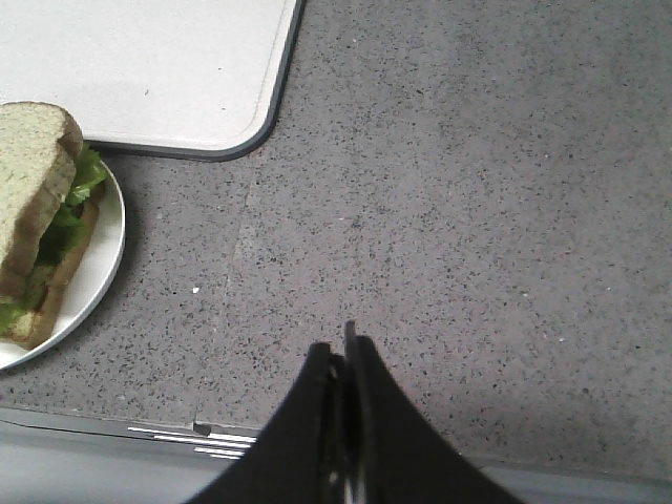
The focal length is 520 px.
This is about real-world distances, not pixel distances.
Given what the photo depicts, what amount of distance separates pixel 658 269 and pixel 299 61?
314 mm

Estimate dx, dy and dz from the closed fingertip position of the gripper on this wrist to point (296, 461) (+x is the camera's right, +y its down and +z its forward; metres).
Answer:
(-0.008, -0.002, -0.047)

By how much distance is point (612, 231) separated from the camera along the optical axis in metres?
0.35

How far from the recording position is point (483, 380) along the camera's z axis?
0.32 m

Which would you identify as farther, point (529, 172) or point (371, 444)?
point (529, 172)

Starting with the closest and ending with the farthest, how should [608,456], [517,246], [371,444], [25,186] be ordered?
1. [371,444]
2. [608,456]
3. [25,186]
4. [517,246]

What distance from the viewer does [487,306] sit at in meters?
0.34

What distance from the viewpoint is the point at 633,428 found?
298 mm

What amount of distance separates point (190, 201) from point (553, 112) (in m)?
0.29

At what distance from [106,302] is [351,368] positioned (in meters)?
0.30

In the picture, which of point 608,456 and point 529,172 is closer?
point 608,456

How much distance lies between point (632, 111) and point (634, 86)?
2.6cm

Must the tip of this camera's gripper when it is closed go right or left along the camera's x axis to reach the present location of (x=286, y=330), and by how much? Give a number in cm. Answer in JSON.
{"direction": "left", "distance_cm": 3.3}

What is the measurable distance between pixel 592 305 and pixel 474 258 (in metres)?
0.08

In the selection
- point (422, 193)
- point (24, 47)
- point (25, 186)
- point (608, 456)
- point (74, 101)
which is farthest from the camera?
point (24, 47)

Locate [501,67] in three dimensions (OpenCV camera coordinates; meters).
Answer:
(0.138, -0.141, 0.428)

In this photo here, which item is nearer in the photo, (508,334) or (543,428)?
(543,428)

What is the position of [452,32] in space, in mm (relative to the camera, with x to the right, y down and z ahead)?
(103, -180, 450)

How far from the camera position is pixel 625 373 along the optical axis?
312 mm

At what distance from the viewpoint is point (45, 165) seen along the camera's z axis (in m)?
0.32

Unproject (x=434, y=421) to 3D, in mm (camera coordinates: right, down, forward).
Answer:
(60, 107, 306)

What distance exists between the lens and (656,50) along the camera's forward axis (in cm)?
42.5

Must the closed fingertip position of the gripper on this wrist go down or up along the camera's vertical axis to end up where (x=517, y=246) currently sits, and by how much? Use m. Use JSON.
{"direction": "up", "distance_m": 0.028}

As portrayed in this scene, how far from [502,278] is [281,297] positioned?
0.15 meters

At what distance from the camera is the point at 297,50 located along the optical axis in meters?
0.45

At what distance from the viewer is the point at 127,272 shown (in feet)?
1.19

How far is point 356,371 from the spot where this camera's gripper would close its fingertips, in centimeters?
2.2
